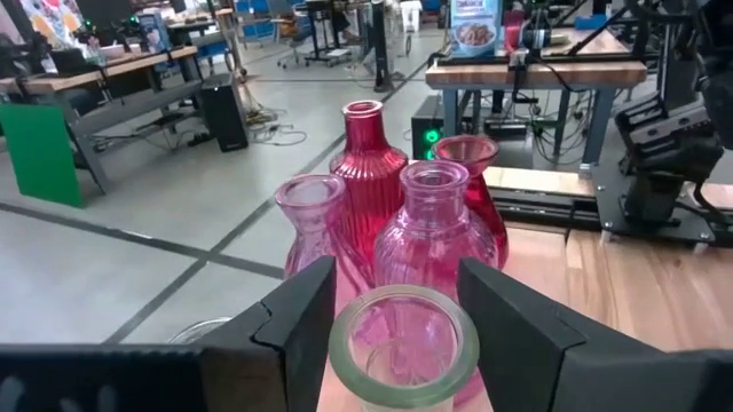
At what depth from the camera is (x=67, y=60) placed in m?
2.853

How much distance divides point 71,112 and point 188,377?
353.4cm

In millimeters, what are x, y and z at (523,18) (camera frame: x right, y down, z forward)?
(633, -778, 1501)

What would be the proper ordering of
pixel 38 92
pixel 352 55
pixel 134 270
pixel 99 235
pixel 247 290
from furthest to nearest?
pixel 352 55 → pixel 38 92 → pixel 99 235 → pixel 134 270 → pixel 247 290

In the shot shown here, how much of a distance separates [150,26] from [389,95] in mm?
2485

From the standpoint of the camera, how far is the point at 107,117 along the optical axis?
9.918ft

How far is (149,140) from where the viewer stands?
3948 millimetres

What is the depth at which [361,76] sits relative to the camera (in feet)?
17.149

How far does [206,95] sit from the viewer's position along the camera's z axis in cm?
328.5

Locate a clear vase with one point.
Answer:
(402, 342)

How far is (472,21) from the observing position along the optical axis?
156.5 cm

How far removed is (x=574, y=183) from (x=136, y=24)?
13.401 feet

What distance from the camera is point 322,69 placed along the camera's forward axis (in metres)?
5.741

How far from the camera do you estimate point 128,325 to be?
5.528 ft

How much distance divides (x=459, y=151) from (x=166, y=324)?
182.1cm

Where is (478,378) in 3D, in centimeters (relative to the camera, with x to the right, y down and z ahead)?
(6.0, 9.3, 20.2)

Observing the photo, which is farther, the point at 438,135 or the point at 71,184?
the point at 71,184

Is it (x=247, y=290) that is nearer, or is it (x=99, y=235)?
(x=247, y=290)
